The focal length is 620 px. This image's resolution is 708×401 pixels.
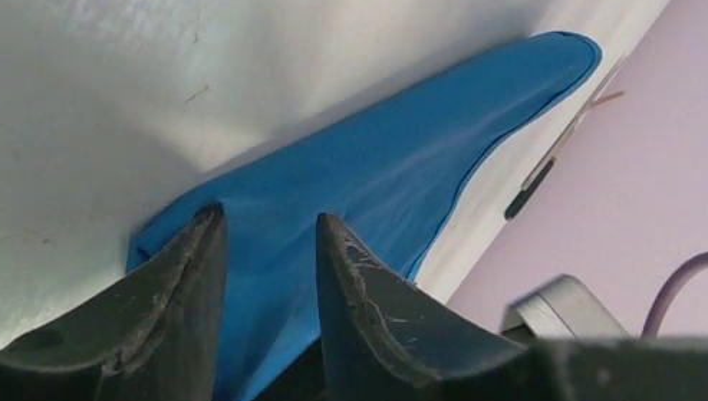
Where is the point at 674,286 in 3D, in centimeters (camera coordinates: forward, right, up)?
(81.0, 38.0, -10.1)

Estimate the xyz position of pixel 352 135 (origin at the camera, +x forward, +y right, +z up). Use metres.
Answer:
(0.179, -0.001, 0.019)

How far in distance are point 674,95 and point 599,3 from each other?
1.530 ft

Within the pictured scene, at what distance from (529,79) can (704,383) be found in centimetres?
22.8

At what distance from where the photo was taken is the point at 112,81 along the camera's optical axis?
9.2 cm

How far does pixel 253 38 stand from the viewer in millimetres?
117

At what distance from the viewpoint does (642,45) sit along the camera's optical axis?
0.812 meters

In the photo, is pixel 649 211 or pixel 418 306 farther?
pixel 649 211

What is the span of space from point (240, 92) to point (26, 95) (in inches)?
2.00

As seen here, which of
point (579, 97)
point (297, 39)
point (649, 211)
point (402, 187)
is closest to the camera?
point (297, 39)

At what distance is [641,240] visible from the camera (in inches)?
32.80

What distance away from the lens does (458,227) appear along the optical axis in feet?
1.710

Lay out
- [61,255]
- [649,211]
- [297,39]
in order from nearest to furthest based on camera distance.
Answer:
[61,255], [297,39], [649,211]

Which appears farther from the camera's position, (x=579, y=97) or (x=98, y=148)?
(x=579, y=97)

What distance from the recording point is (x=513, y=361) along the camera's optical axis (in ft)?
0.130

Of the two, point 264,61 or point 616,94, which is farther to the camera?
point 616,94

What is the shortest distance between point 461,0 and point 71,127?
0.465 feet

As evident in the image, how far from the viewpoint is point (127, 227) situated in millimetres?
123

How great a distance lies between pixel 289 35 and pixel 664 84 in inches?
31.25

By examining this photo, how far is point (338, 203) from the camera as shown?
0.185 meters

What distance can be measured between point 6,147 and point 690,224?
0.860 m

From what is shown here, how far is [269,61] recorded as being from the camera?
0.415 feet

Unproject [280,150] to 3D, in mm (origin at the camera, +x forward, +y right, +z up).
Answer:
(158, -19, 13)
